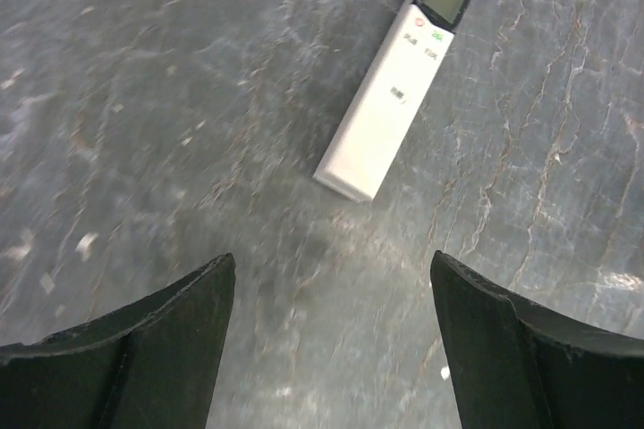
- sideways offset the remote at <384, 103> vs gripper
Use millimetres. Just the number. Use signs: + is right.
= 25
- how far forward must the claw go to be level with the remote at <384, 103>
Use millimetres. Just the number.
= 84
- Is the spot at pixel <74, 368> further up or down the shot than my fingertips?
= down
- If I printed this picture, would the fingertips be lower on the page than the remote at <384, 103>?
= yes
